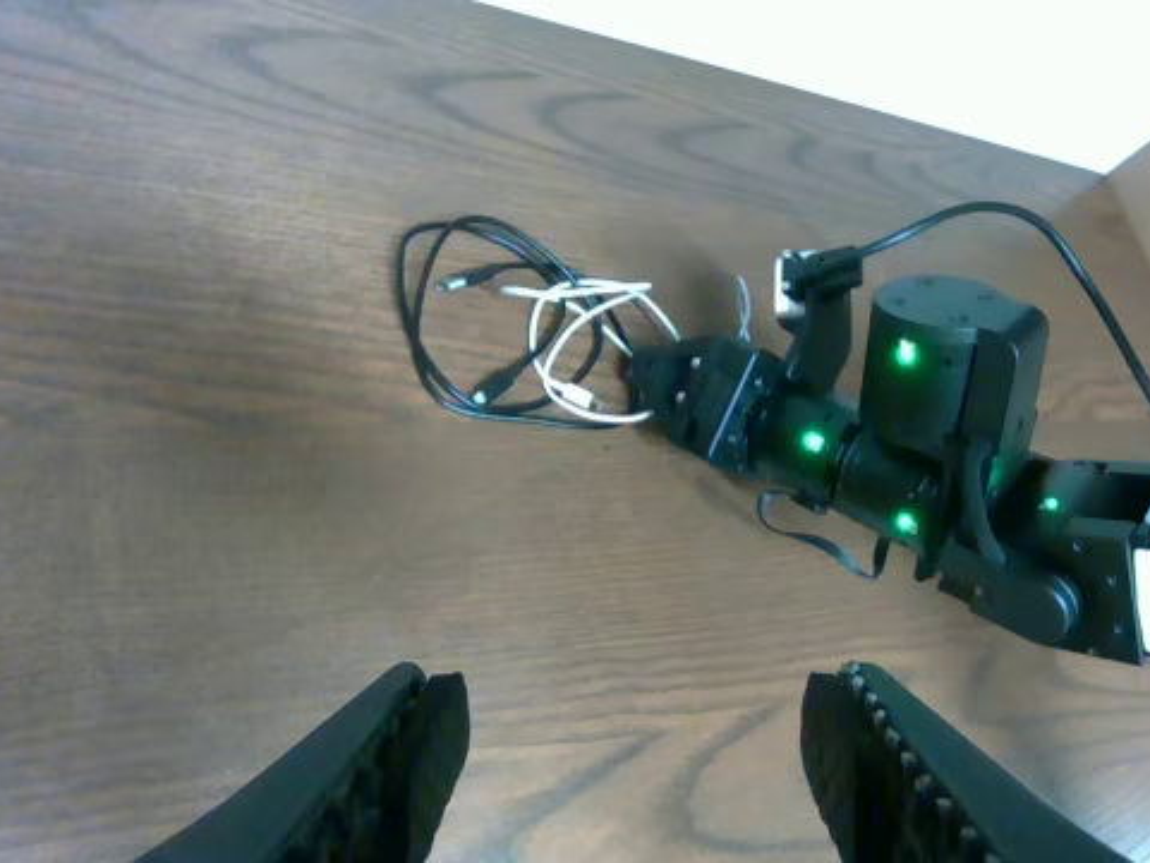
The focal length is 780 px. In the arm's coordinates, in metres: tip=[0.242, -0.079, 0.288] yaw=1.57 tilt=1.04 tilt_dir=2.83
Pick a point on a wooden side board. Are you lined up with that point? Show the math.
Wooden side board: pixel (192, 523)
Where the gripper would land, going straight down: (312, 815)
Gap right in the picture ≈ -0.075 m
Gap up in the picture ≈ 0.117 m
Picture right, in the arm's axes = (cos(yaw), sin(yaw)) = (cos(1.57), sin(1.57)) = (0.001, 1.000)
Picture up, in the arm's axes = (-sin(yaw), cos(yaw)) = (-1.000, 0.001)
Move = gap right × picture right + gap up × picture up = -0.075 × (0.001, 1.000) + 0.117 × (-1.000, 0.001) = (-0.117, -0.075) m
Goal = tip + move = (0.242, -0.079) + (-0.117, -0.075) = (0.125, -0.154) m
Length of the move = √((-0.117)² + (-0.075)²) = 0.139 m
Lined up (within 0.02 m)? 0.139 ≥ 0.02, so no
